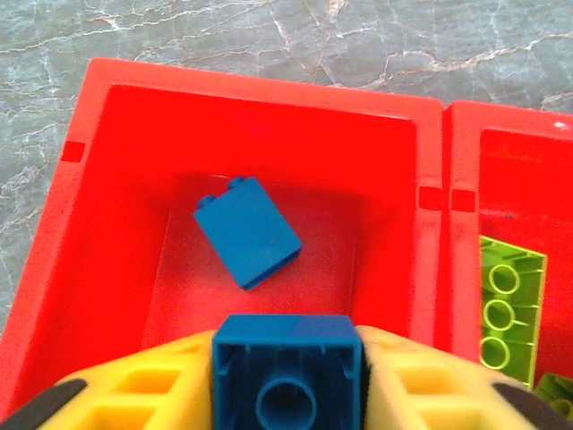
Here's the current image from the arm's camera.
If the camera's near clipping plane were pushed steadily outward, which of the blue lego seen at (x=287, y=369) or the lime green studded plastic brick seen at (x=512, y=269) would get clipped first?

the blue lego

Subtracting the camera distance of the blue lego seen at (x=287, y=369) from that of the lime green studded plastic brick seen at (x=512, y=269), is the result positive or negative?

positive

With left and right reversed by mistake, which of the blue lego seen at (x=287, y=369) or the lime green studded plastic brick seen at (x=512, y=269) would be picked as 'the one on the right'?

the blue lego

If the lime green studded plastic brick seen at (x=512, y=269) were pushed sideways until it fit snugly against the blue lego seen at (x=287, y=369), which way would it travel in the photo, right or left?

left

